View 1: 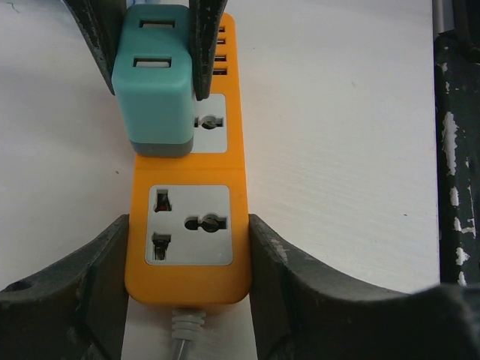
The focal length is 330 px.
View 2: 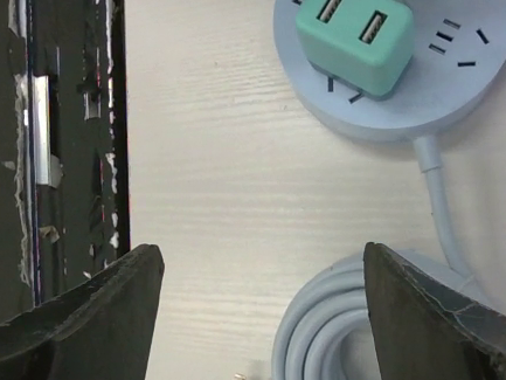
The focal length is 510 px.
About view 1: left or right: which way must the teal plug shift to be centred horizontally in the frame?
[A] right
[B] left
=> [A] right
